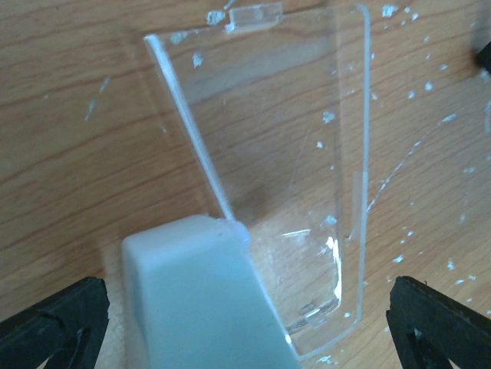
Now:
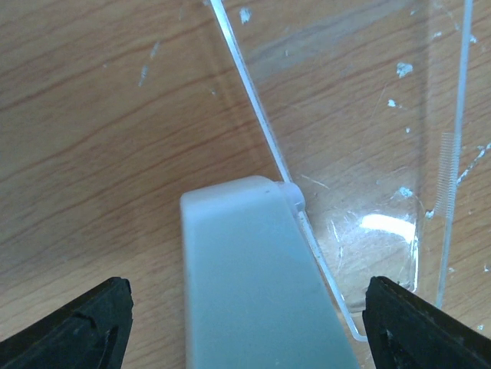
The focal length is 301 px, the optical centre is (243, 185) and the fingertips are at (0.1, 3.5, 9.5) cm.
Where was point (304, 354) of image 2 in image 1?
out of view
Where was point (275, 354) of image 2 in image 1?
out of view
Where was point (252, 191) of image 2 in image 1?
[205, 234]
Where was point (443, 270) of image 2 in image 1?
[360, 284]
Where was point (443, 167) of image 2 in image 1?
[355, 199]
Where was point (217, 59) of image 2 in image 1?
[167, 98]
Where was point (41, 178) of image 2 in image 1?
out of view
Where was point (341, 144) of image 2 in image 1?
[280, 179]
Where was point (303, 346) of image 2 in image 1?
out of view
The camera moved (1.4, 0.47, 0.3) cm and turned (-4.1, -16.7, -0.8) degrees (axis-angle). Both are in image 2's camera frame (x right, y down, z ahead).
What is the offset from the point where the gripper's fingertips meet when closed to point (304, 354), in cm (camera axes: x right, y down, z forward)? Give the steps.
Same point in image 1: out of view, so can't triangulate
Estimated depth ≈ 7.5 cm
Right of the camera = (x − centre x) × depth ÷ focal length = (304 − 243) × 7.5 ÷ 301 = 1.5 cm
Down from the camera = (y − centre y) × depth ÷ focal length = (354 − 185) × 7.5 ÷ 301 = 4.2 cm
From the fingertips = (right, down, depth) − fingertips = (1.5, 4.2, 7.5) − (0.1, 3.5, 9.5) = (1.4, 0.7, -2.0) cm
Between the fingers? yes
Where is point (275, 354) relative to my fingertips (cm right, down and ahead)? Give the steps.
Same point in image 1: out of view, so can't triangulate
Estimated depth ≈ 7.5 cm
Right of the camera = (x − centre x) × depth ÷ focal length = (275 − 243) × 7.5 ÷ 301 = 0.8 cm
Down from the camera = (y − centre y) × depth ÷ focal length = (354 − 185) × 7.5 ÷ 301 = 4.2 cm
From the fingertips = (right, down, depth) − fingertips = (0.8, 4.2, 7.5) − (0.1, 3.5, 9.5) = (0.7, 0.7, -2.0) cm
Between the fingers? yes
